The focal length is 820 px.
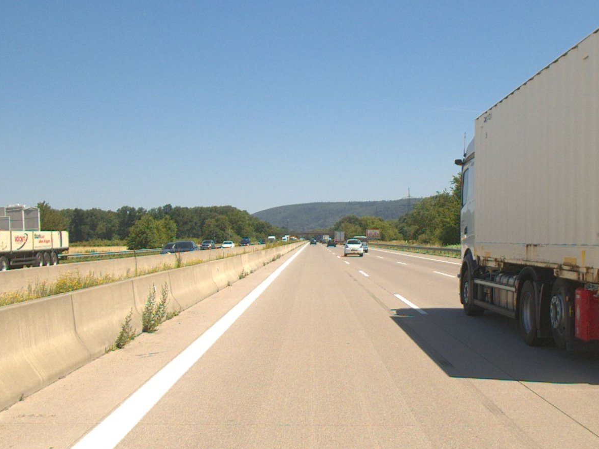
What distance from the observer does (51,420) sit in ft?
22.7

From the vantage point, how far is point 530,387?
8.47 metres

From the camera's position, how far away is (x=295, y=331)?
13566mm

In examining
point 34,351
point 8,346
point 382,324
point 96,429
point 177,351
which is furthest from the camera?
point 382,324

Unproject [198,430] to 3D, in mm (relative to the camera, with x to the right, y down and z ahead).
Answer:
(-807, 1576, 6586)

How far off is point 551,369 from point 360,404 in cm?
328

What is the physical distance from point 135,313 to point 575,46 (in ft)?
22.6

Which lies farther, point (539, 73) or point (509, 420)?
point (539, 73)

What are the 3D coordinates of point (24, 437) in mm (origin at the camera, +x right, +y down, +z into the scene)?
(-2113, 1564, 6365)

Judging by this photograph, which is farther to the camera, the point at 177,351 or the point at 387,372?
the point at 177,351

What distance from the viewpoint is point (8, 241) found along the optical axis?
42296 millimetres

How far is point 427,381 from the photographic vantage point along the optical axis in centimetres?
889

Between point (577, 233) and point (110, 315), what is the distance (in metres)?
6.55

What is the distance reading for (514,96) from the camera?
1322 cm

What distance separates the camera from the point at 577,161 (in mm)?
9958

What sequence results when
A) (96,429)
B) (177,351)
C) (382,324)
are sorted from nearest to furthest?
(96,429) → (177,351) → (382,324)

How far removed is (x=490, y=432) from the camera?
653cm

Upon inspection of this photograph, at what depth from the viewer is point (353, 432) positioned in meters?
6.47

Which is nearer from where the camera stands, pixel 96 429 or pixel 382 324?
pixel 96 429

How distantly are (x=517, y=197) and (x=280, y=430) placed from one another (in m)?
7.56

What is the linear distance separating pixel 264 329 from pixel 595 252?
6.30 metres

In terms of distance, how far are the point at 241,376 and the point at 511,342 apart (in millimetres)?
4858

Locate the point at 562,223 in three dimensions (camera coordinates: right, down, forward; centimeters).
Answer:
(340, -1, 1049)
